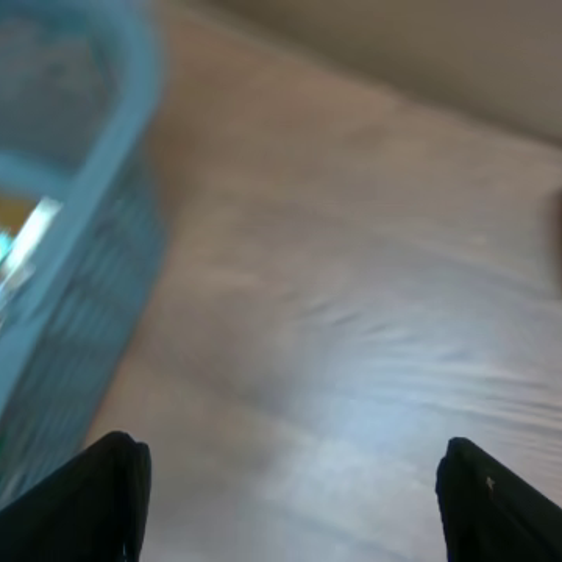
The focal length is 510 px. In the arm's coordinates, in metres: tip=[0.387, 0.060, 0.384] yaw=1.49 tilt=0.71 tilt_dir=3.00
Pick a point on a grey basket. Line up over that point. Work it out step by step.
Grey basket: pixel (10, 85)
Spot straight below the gripper: (263, 421)
Offset right in the picture ≈ -0.184 m
Offset up in the picture ≈ 0.227 m
Picture right, in the arm's axes = (cos(yaw), sin(yaw)) = (cos(1.49), sin(1.49)) = (0.081, 0.997)
Picture up, in the arm's axes = (-sin(yaw), cos(yaw)) = (-0.997, 0.081)
Move = offset right × picture right + offset up × picture up = -0.184 × (0.081, 0.997) + 0.227 × (-0.997, 0.081) = (-0.241, -0.165) m
New position = tip + move = (0.387, 0.060) + (-0.241, -0.165) = (0.146, -0.105) m
Distance to move = √((-0.241)² + (-0.165)²) = 0.292 m
Lined up before moving (within 0.02 m)? 0.292 ≥ 0.02, so no
